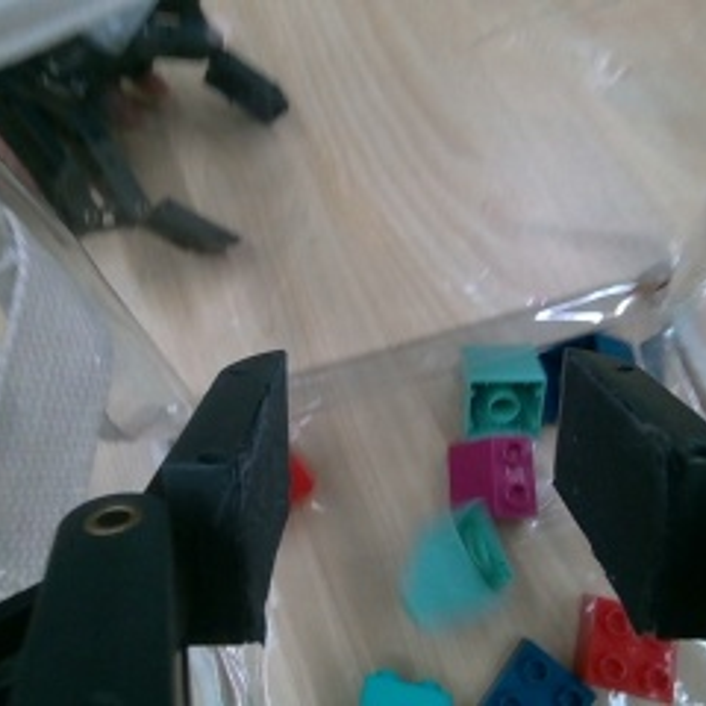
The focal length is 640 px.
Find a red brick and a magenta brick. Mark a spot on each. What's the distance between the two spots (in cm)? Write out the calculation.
Red brick: pixel (622, 648), depth ~ 23.4 cm
Magenta brick: pixel (492, 478), depth ~ 24.6 cm
Offset across the image ~ 7.6 cm
Depth offset = 24.6 - 23.4 = 1.2 cm
Straight-line distance = sqrt(offset across the image**2 + depth offset**2) = sqrt(7.6**2 + 1.2**2) = 7.7 cm
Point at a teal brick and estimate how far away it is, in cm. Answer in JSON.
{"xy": [504, 389], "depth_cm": 25.9}
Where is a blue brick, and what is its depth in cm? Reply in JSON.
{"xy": [536, 675], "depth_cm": 24.2}
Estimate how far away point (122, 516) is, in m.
0.069
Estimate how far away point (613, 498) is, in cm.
8.5
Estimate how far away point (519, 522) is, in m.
0.267
